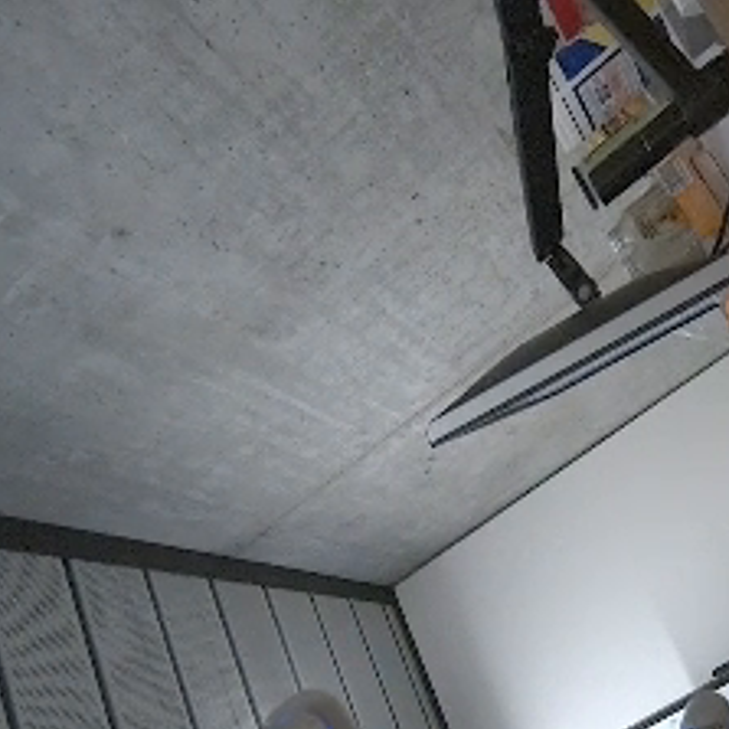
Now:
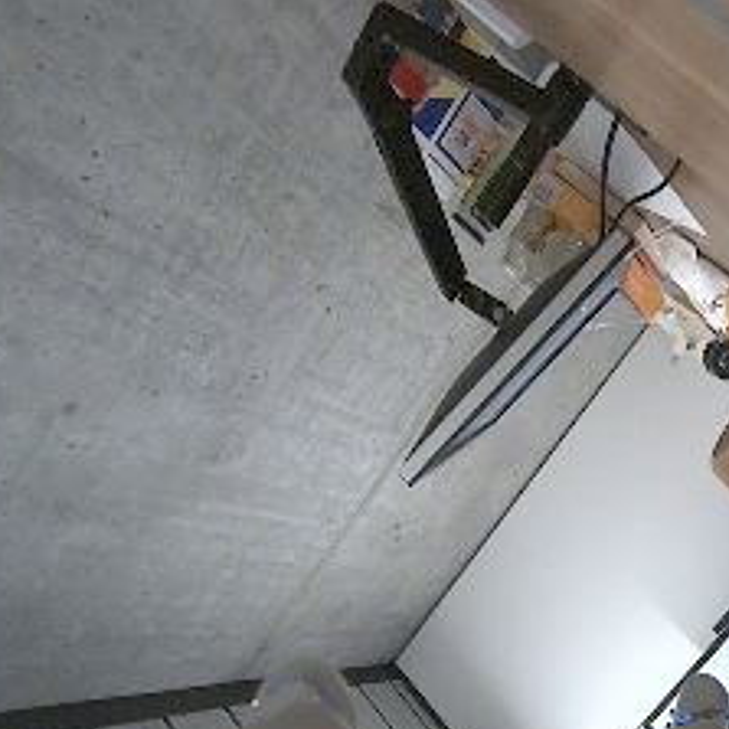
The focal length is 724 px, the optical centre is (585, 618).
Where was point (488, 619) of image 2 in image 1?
[498, 579]
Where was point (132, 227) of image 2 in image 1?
[232, 66]
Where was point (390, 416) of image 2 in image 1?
[453, 349]
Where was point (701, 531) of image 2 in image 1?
out of view
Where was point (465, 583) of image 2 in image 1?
[485, 535]
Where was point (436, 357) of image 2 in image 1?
[516, 305]
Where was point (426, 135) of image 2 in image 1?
[566, 75]
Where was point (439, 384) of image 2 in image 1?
[512, 334]
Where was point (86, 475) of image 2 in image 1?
[123, 306]
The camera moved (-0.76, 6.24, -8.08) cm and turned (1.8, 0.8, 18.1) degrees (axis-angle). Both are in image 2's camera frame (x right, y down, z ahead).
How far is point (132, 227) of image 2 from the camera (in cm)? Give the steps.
Same point in image 1: (232, 66)
Lens distortion: small, but non-square pixels can throw off triangulation
Estimated depth ≈ 112.8 cm
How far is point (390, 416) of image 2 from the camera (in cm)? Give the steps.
Same point in image 1: (453, 349)
Lens distortion: small, but non-square pixels can throw off triangulation
Estimated depth ≈ 190.1 cm
